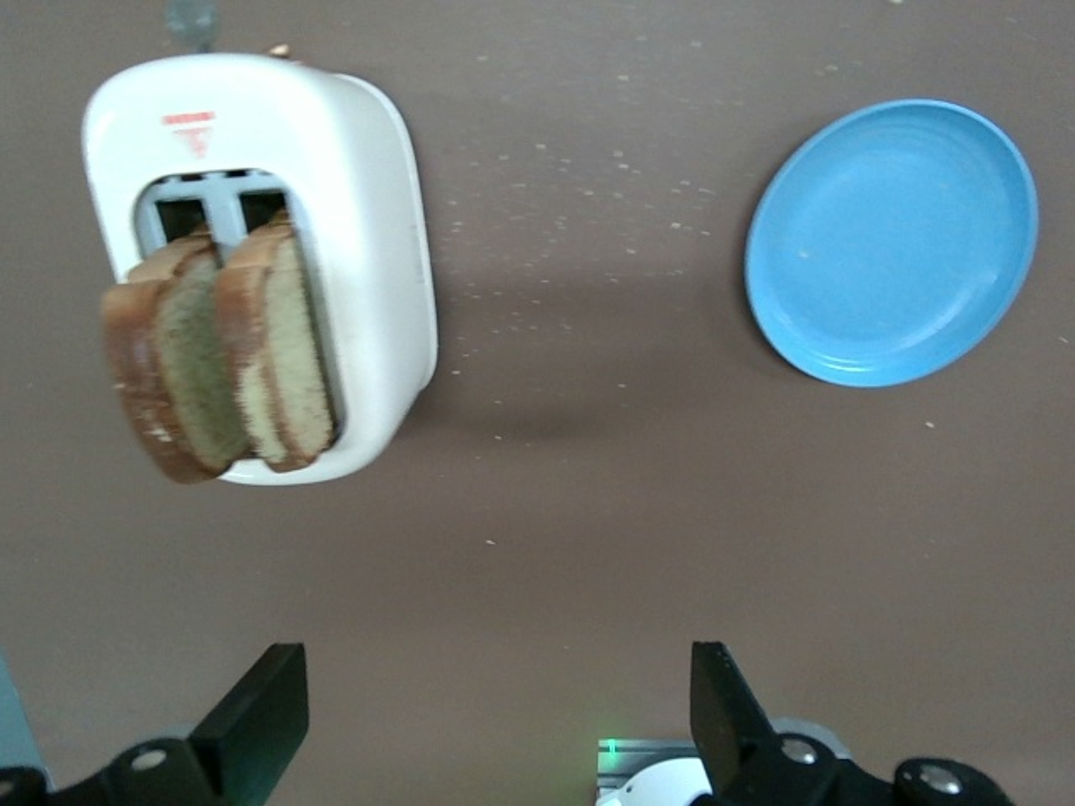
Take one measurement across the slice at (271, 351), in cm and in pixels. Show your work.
Real size: about 10.7 cm
Edge pixels: (248, 237), (295, 469)
Apparent size = sqrt((295 - 248)^2 + (469 - 237)^2) = 237 px
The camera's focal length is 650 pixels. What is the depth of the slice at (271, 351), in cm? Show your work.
Depth = focal length * real size / apparent size = 650 * 10.7 / 237 = 29.3 cm
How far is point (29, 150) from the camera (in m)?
0.451
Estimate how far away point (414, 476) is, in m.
0.548
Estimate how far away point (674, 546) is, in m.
0.573
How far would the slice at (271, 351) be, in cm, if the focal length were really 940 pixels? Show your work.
Depth = focal length * real size / apparent size = 940 * 10.7 / 237 = 42.4 cm
